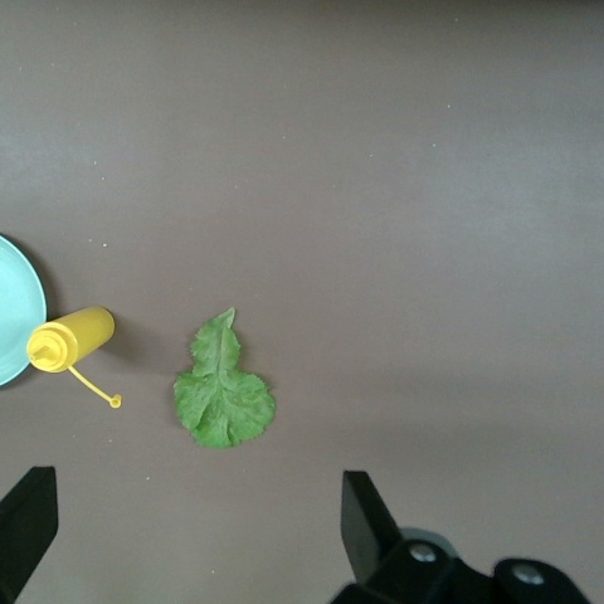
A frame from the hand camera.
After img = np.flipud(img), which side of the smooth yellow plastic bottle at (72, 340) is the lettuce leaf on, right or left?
right
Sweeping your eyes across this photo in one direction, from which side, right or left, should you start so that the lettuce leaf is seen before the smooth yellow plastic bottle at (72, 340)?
right
